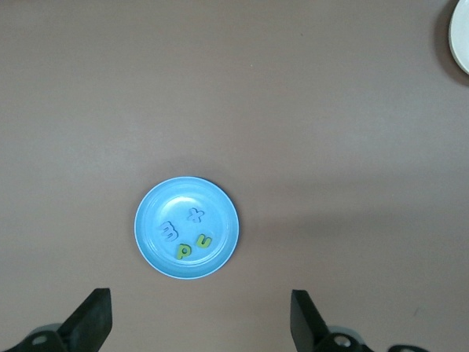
**Question:** Left or right: where is the blue plate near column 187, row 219 relative to the jaws?
(A) left (B) right
**Answer:** (A)

**Question:** I need the approach-axis distance from the fingertips to the blue plate.
(A) 43.3 cm (B) 10.0 cm (C) 20.8 cm
**Answer:** (A)

